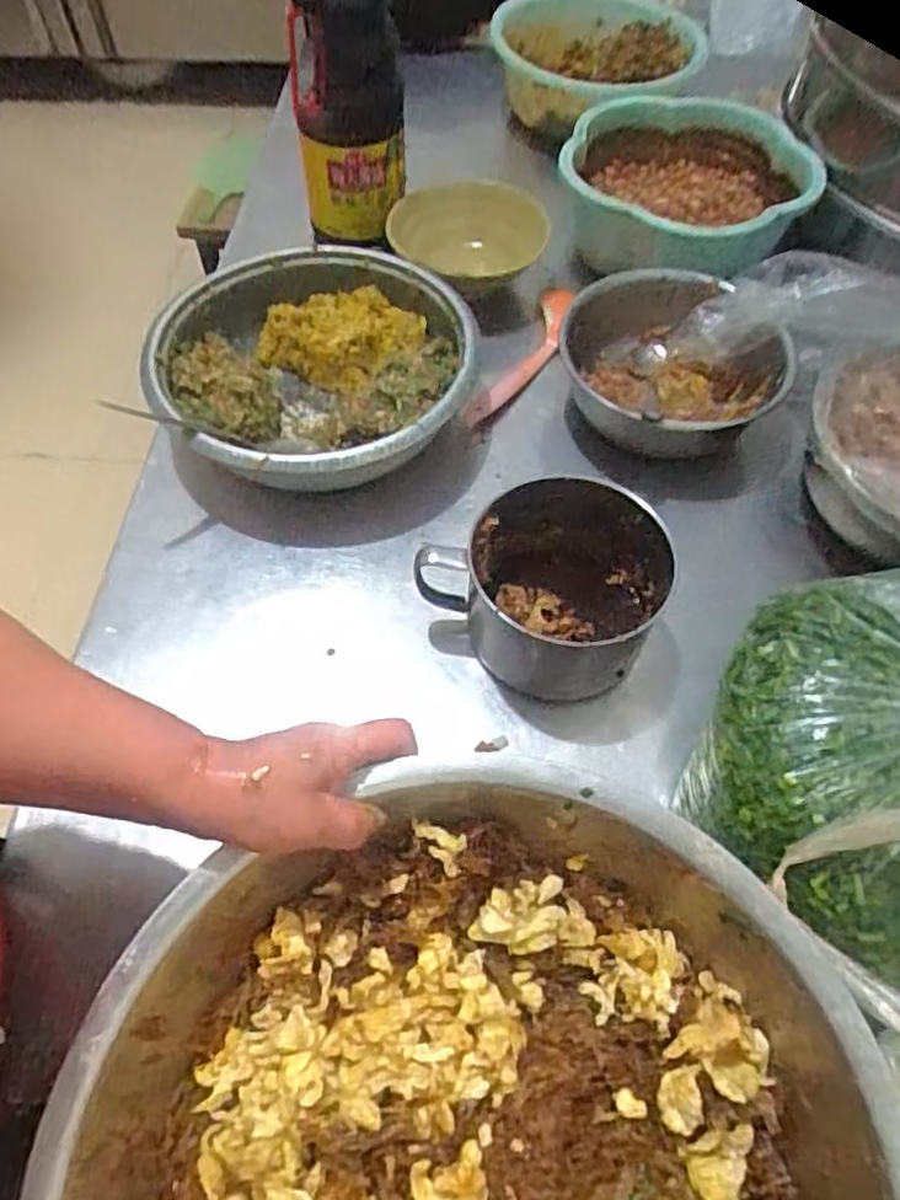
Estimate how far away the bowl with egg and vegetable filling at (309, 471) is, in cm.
68.5
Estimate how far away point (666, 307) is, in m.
0.653
